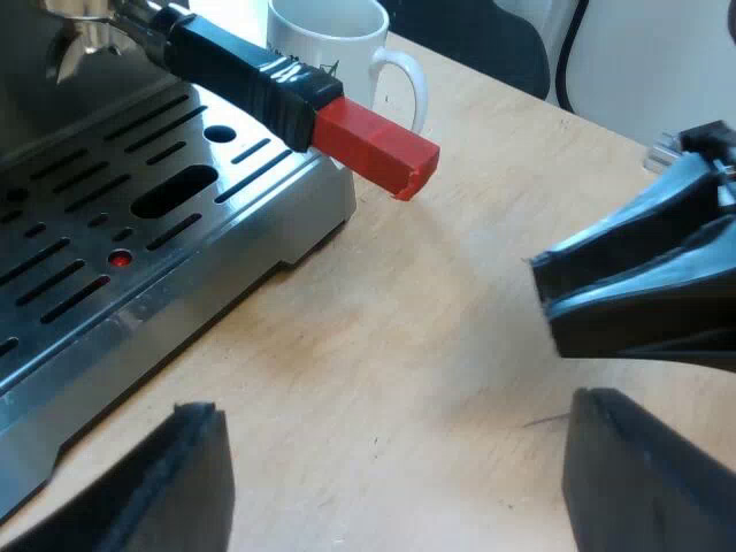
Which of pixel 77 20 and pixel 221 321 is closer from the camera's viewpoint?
pixel 77 20

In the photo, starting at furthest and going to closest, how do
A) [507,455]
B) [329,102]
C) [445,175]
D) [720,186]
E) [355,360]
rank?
[445,175], [355,360], [507,455], [329,102], [720,186]

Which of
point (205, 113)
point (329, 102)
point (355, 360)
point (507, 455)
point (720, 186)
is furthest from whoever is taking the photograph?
point (205, 113)

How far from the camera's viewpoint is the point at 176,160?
15.39 inches

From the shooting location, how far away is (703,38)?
3.786 feet

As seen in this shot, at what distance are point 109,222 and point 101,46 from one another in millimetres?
83

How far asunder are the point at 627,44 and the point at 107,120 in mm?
1111

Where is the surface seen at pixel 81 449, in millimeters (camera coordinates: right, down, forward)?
(-136, 72, 324)

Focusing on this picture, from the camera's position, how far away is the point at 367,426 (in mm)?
360

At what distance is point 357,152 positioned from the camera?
26.1 centimetres

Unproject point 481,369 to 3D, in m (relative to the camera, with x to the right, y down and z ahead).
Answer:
(0.059, 0.044, 0.400)

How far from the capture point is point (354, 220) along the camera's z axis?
0.472m

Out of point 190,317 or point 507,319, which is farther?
point 507,319

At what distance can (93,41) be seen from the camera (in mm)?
307

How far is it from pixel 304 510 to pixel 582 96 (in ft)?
4.049

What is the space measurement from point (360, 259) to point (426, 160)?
0.638ft

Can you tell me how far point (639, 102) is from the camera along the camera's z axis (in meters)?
1.289

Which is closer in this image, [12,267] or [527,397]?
[12,267]

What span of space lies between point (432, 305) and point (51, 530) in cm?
35.8

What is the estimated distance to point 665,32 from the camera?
3.966 ft

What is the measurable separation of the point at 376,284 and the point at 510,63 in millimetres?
696

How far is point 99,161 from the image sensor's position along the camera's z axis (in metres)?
0.379

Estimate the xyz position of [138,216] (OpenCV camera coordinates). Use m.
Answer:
(-0.124, -0.040, 0.364)
